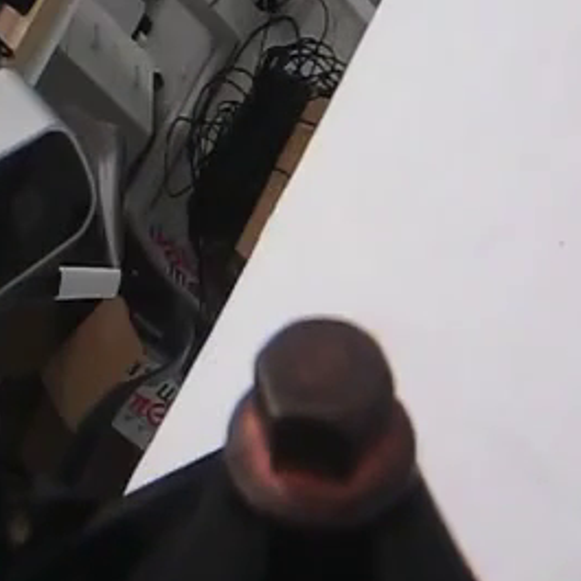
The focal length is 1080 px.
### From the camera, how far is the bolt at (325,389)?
9cm.

